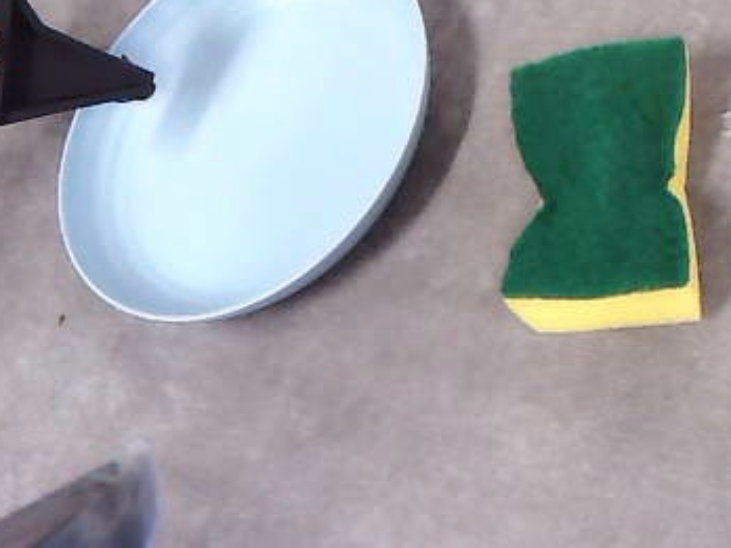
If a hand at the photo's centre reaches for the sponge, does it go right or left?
right
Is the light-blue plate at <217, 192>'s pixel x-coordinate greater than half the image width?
no
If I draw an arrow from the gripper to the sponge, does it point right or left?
right
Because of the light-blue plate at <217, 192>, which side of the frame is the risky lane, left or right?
left
